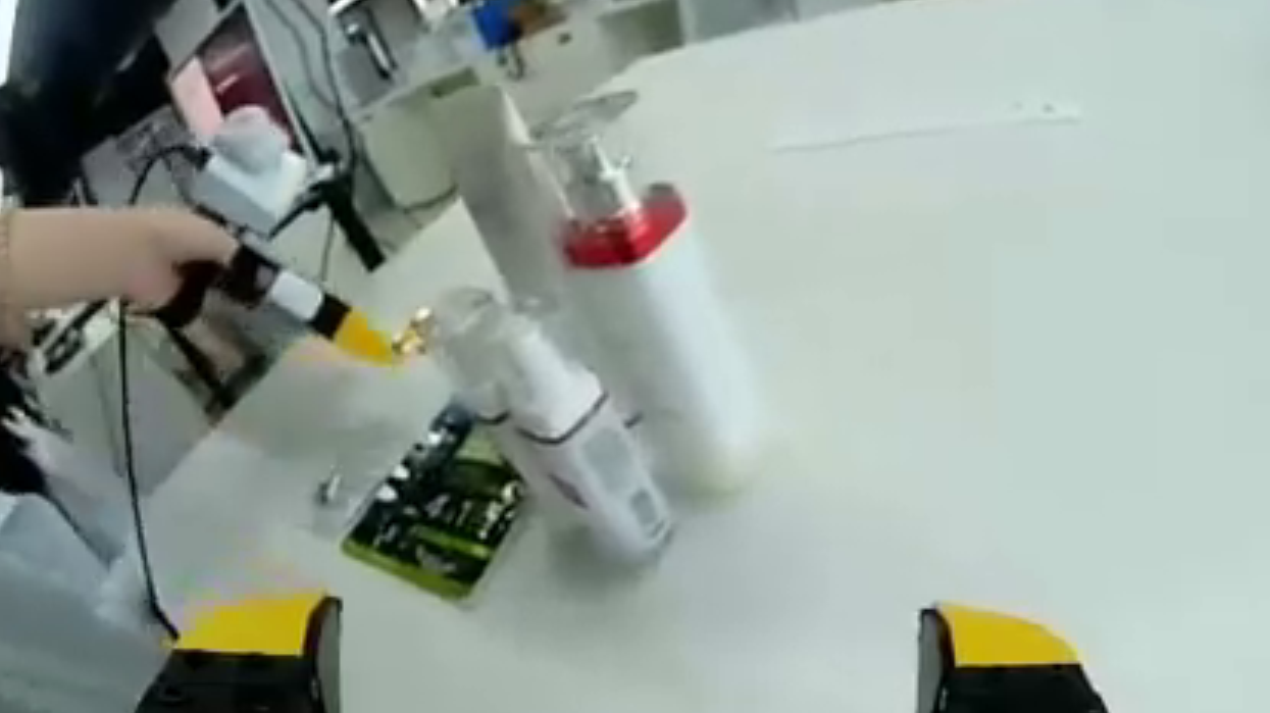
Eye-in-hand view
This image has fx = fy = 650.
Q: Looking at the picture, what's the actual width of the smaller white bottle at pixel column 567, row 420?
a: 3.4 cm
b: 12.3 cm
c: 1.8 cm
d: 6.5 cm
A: a
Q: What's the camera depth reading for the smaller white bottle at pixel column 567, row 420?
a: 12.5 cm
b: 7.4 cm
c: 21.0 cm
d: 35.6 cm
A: c
